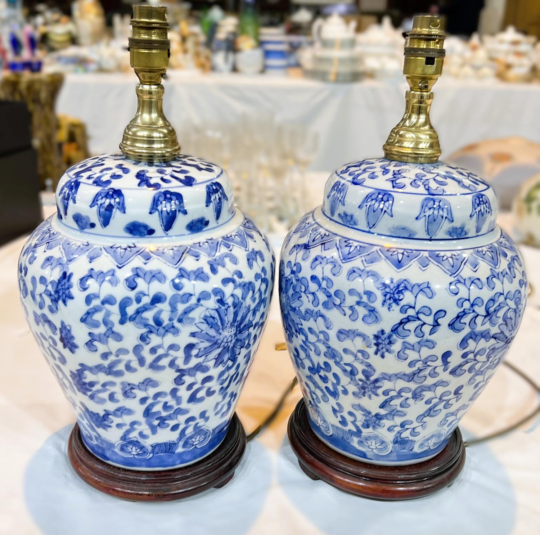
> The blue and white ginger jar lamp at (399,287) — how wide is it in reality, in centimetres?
21.5 cm
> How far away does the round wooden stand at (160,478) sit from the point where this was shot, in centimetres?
81.5 cm
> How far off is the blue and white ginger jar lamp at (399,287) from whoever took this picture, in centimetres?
73.2 cm
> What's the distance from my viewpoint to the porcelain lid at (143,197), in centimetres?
72.6 cm
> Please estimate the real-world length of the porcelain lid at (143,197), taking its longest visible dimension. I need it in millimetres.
150 mm
